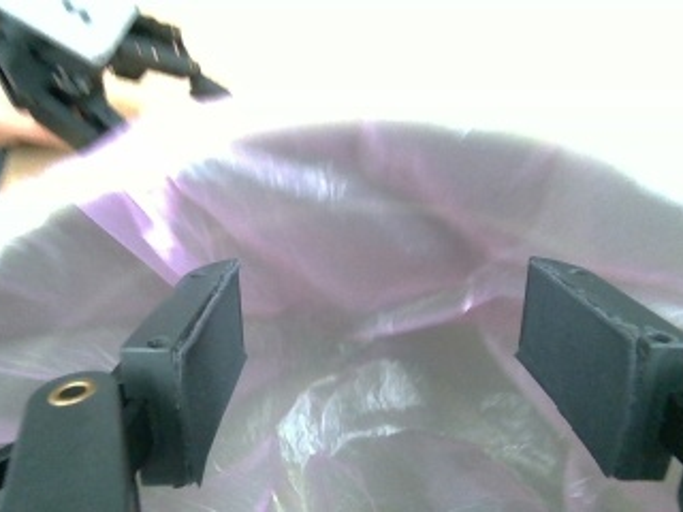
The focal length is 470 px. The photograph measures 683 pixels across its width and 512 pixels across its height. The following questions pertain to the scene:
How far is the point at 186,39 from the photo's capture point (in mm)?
371

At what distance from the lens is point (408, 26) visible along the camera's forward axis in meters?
0.37

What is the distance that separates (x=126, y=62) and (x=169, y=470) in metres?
0.27

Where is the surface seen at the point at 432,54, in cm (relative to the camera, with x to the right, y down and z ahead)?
(7.0, -15.6, 35.8)

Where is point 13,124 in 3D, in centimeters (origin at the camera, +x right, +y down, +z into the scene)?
(-18.8, -7.5, 26.5)

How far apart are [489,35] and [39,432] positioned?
398 mm

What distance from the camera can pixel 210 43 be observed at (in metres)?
0.37

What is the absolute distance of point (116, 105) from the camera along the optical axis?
0.33 meters

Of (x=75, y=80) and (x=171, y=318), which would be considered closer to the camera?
(x=171, y=318)

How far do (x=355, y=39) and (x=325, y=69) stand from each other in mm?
38

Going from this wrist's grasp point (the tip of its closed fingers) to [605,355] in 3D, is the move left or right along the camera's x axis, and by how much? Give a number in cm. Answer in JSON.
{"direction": "right", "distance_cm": 3.4}

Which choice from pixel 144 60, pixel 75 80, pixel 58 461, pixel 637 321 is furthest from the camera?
pixel 144 60

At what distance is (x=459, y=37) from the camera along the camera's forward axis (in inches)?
14.37

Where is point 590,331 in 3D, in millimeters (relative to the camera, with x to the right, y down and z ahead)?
(43, 13, 79)

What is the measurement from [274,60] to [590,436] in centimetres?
34.9

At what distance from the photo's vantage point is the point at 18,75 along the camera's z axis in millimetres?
229

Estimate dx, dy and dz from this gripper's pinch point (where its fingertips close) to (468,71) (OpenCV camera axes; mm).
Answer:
(88, -147, 240)

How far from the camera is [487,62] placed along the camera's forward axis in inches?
13.99

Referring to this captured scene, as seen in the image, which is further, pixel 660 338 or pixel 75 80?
pixel 75 80

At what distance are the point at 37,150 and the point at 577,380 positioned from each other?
0.37 m

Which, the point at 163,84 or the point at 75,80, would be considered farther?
the point at 163,84

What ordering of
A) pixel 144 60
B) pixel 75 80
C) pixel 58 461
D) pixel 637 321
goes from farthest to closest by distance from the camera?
pixel 144 60 > pixel 75 80 > pixel 637 321 > pixel 58 461

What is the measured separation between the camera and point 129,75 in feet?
0.95

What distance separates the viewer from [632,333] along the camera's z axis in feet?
0.23

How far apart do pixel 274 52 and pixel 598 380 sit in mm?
352

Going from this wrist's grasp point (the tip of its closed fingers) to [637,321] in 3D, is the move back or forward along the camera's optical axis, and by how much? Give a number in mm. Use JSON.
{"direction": "back", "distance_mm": 39}

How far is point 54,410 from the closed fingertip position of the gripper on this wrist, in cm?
7.2
